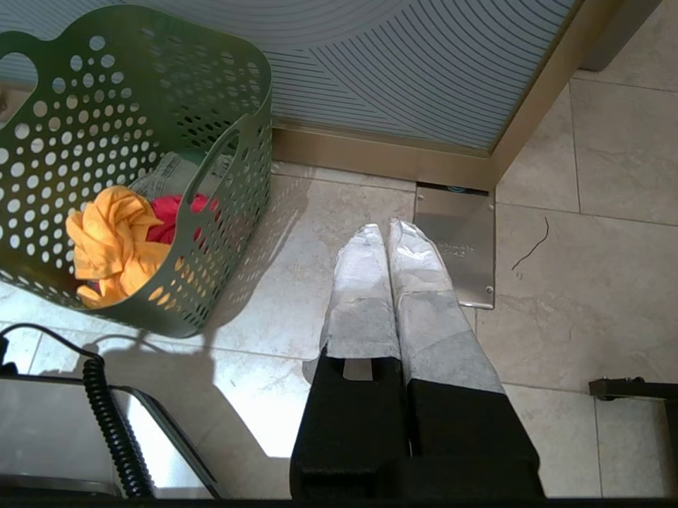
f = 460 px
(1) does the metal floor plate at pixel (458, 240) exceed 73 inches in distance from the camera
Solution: no
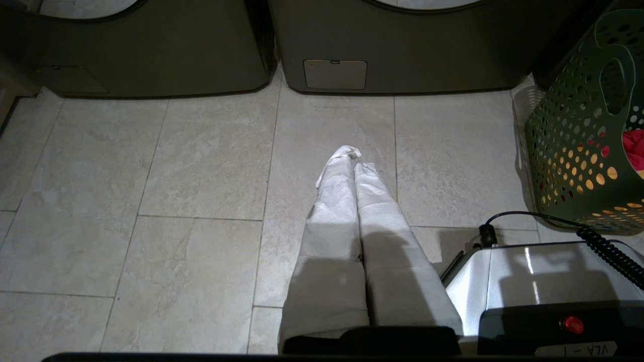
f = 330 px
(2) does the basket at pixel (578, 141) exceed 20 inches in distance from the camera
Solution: yes
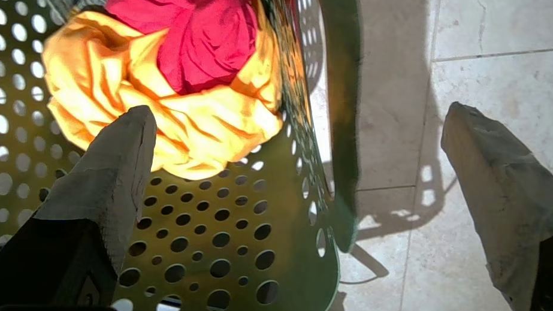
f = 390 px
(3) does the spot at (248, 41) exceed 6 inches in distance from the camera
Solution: yes
